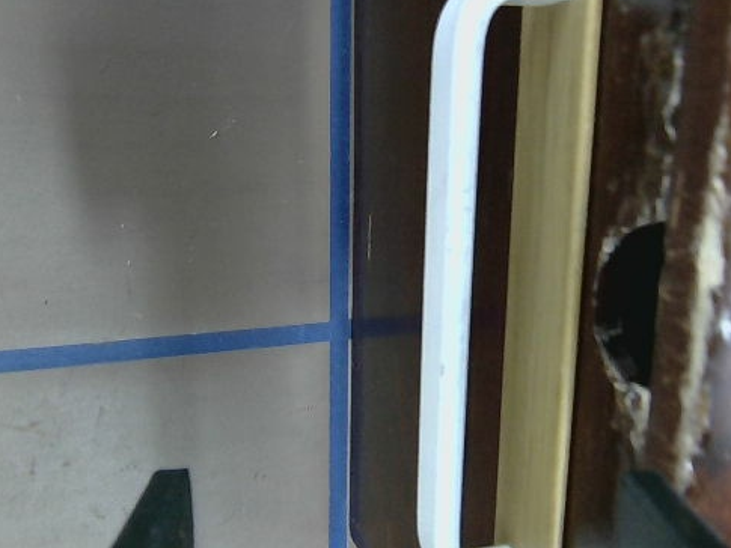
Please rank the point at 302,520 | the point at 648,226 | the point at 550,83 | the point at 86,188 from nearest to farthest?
1. the point at 648,226
2. the point at 550,83
3. the point at 86,188
4. the point at 302,520

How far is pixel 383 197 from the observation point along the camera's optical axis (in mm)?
298

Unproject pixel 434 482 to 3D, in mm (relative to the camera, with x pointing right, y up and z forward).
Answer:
(18, -55, 187)

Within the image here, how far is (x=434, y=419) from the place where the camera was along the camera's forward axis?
0.607 ft

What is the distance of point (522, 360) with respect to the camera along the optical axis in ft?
0.65

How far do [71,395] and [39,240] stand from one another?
0.234 ft

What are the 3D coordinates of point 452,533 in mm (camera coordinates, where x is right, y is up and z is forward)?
(23, -69, 189)

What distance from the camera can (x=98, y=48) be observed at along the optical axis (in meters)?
0.28

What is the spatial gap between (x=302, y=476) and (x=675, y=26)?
277 mm

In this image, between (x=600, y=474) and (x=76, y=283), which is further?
(x=76, y=283)

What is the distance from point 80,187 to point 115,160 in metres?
0.02

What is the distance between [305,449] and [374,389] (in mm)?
59

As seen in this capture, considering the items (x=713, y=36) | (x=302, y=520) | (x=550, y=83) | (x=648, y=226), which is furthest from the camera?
(x=302, y=520)

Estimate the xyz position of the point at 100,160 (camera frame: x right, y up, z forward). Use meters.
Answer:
(-0.113, 0.049, 0.293)

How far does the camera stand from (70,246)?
11.63 inches

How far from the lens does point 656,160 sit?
152 mm

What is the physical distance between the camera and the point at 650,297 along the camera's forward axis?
16.1cm

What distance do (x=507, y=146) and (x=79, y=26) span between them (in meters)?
0.19

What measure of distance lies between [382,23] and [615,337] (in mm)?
173

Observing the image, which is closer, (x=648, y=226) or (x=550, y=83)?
(x=648, y=226)

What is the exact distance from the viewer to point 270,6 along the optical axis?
30.4cm

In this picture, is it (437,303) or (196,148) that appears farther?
(196,148)

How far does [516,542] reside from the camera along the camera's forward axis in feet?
0.68
